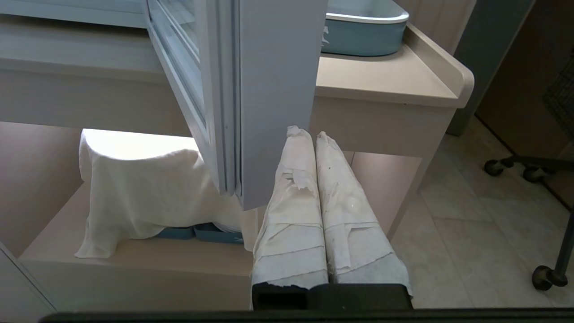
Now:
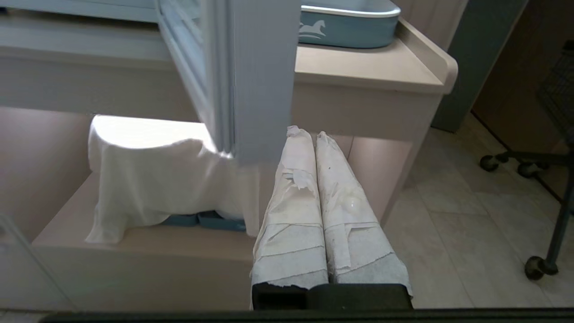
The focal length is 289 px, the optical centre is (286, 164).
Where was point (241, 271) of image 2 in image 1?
[239, 285]
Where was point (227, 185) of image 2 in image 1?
[224, 198]
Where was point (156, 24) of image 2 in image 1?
[145, 30]
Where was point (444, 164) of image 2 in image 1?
[448, 169]
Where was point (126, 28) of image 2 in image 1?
[114, 35]
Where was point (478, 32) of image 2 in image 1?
[483, 34]
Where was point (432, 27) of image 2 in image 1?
[438, 30]
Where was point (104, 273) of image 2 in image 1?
[96, 287]
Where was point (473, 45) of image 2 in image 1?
[478, 47]
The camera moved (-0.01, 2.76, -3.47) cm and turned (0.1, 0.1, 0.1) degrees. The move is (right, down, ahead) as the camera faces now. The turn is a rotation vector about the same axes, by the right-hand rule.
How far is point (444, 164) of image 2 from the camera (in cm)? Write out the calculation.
Same point in image 1: (448, 169)
Lens distortion: small
Corrected for the turn = (448, 169) rotated by (-0.1, -0.1, -0.1) degrees = (447, 169)
Shift in y = 169 - 164 = 5 px, too small to triangulate
Depth by eye ≈ 170.0 cm
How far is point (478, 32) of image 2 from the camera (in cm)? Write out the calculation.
Same point in image 1: (483, 34)
Lens distortion: small
Corrected for the turn = (483, 34) rotated by (-0.1, -0.1, -0.1) degrees = (482, 34)
Shift in x = 482 - 478 = 4 px, too small to triangulate
Depth by eye ≈ 164.4 cm
